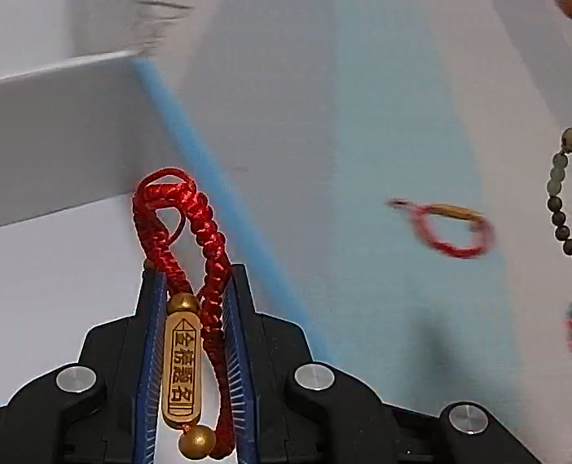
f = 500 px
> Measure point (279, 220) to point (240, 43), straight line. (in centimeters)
25.3cm.
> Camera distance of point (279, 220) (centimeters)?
36.8cm.
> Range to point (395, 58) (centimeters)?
56.4cm.
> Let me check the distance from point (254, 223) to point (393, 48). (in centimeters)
34.4cm.
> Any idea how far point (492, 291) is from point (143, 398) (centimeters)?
34.0cm.
